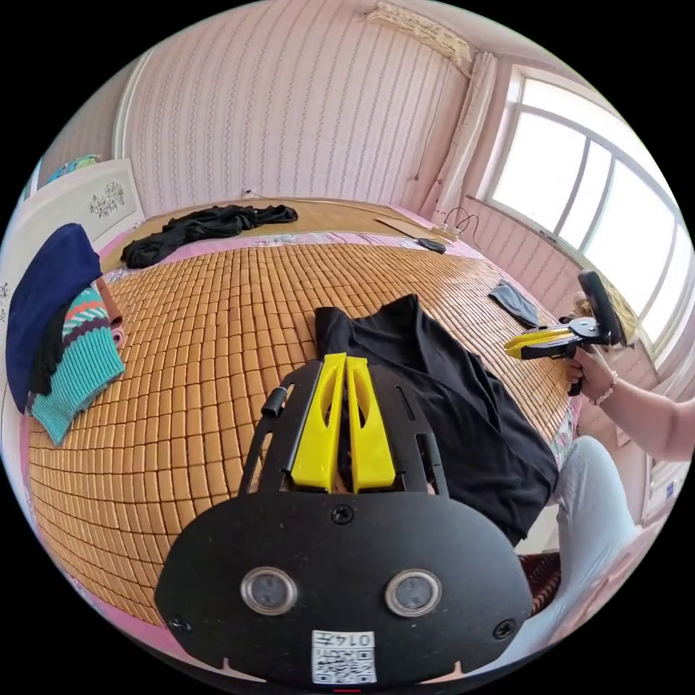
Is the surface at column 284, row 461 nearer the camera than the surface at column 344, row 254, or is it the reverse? That's the surface at column 284, row 461.
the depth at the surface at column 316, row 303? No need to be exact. Depth: 0.46 m.
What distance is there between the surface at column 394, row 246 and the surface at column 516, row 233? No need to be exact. My estimate is 1.50 m.
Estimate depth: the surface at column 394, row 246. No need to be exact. Around 0.84 m.
